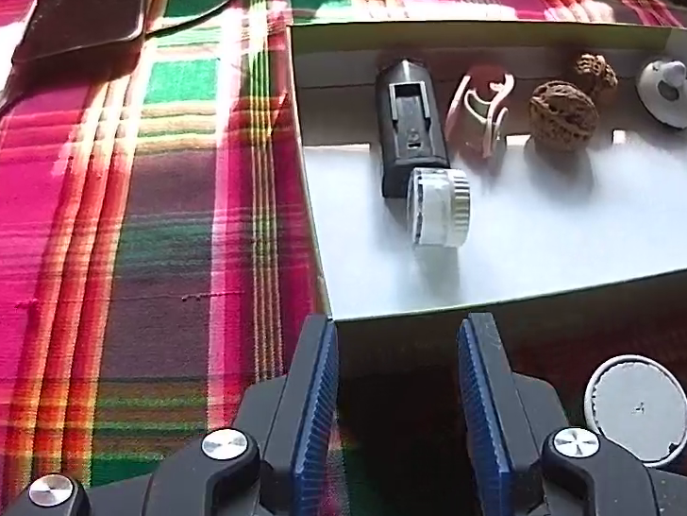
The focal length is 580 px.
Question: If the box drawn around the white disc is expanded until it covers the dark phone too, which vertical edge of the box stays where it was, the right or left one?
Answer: right

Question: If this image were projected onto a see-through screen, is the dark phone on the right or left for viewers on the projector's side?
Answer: left

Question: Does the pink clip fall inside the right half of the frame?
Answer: yes

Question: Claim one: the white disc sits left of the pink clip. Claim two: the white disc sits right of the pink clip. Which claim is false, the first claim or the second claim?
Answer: the first claim

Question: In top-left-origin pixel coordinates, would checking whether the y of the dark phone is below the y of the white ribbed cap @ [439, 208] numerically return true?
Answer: yes

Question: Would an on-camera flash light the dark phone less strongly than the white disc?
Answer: yes

